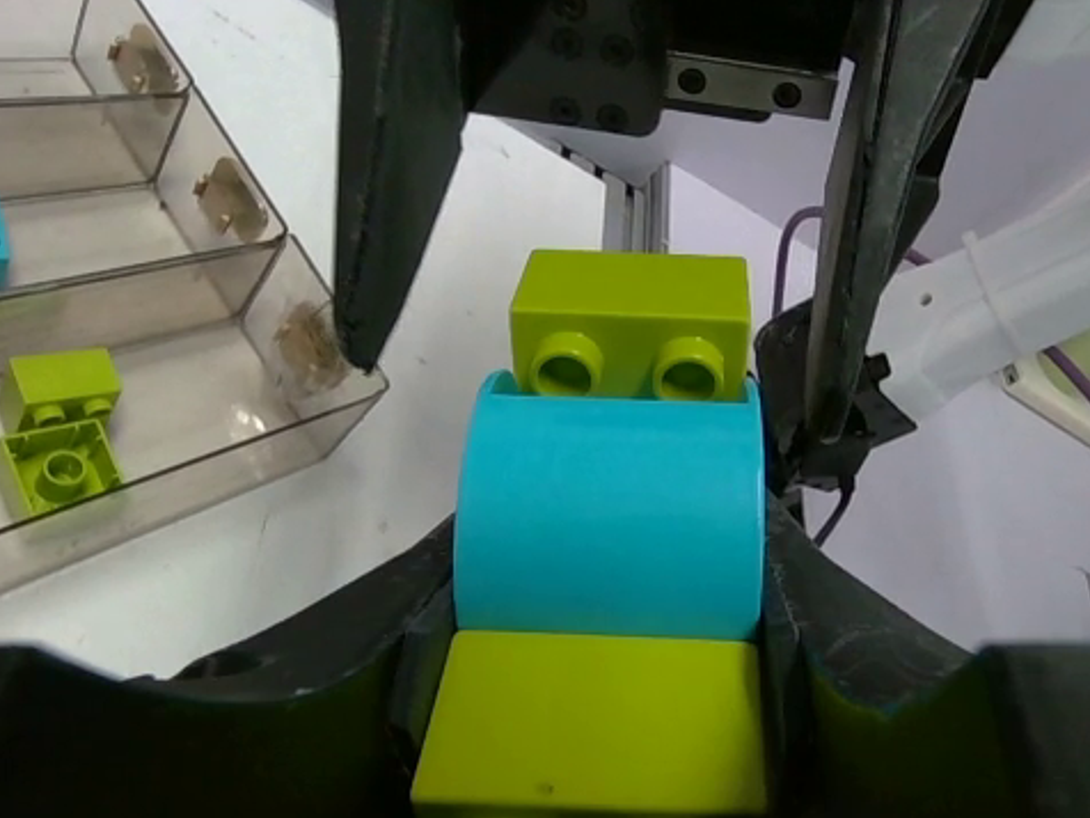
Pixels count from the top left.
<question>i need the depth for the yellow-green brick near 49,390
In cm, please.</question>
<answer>The depth is 31.8 centimeters.</answer>
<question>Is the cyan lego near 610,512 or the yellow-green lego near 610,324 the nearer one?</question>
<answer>It's the cyan lego.</answer>
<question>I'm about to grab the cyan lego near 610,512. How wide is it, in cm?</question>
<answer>Roughly 3.2 centimeters.</answer>
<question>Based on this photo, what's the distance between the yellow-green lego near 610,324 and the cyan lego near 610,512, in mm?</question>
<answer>It's about 32 millimeters.</answer>
